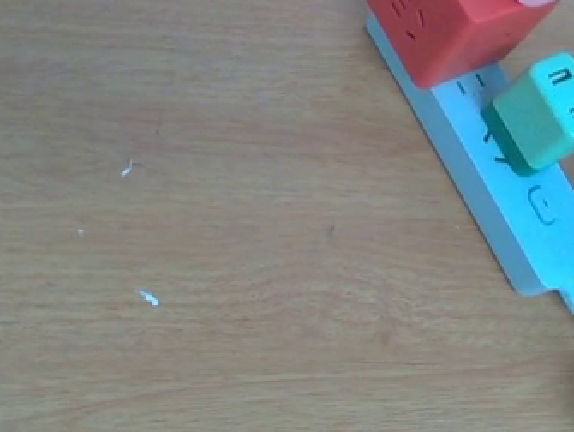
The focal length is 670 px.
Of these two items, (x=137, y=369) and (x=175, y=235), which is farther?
(x=175, y=235)

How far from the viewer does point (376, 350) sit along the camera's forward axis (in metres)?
0.313

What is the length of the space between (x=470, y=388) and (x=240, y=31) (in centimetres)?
21.2

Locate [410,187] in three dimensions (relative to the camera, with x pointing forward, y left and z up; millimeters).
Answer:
(343, -63, 14)

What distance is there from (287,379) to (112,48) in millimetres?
180

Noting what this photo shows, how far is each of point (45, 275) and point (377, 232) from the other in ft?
0.511

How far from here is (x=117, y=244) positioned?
303mm

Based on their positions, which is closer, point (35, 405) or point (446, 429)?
point (35, 405)

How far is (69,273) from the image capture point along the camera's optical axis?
0.294 m

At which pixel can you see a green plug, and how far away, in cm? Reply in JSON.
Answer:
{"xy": [547, 110], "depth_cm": 29.2}

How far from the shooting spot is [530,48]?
0.388 metres

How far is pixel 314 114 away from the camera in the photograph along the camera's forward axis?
0.345 meters

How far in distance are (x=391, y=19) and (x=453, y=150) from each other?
71 mm

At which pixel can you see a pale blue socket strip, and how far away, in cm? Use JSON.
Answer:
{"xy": [533, 210], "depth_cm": 32.3}

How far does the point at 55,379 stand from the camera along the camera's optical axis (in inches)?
11.00

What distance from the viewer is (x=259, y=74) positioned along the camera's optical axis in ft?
1.132

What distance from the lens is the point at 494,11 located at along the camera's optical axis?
28.0cm

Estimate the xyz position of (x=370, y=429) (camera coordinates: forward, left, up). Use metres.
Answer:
(0.300, -0.038, -0.097)

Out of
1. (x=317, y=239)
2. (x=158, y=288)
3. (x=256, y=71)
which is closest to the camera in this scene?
(x=158, y=288)
